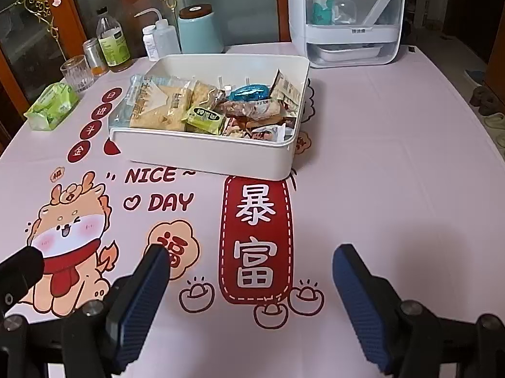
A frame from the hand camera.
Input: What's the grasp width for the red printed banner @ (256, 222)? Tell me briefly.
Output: Around 9.3 cm across.
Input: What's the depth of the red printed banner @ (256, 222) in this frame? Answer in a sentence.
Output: The depth is 38.9 cm.
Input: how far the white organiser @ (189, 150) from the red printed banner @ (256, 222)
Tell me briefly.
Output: Best guess: 14.0 cm.
